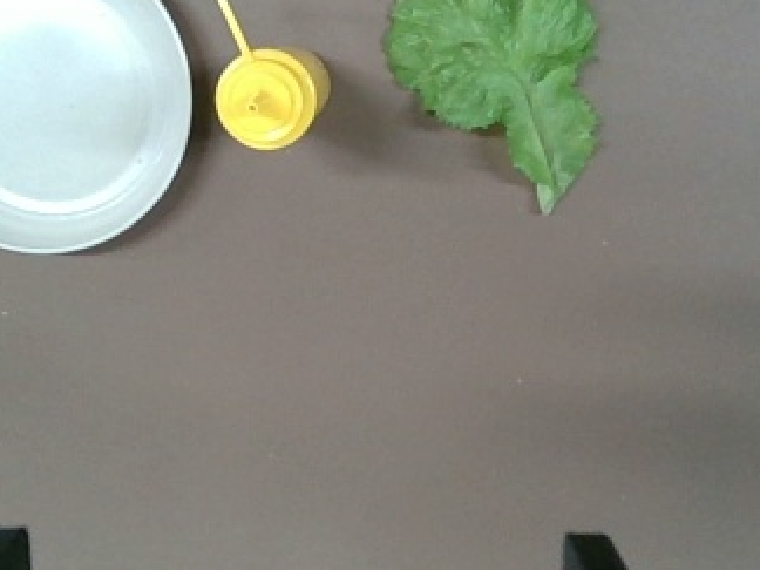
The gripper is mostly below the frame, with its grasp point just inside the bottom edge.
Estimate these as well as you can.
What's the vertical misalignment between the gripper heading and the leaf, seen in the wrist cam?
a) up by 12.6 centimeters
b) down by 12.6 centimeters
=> a
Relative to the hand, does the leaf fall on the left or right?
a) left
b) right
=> b
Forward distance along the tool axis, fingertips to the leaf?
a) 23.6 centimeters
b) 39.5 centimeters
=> b
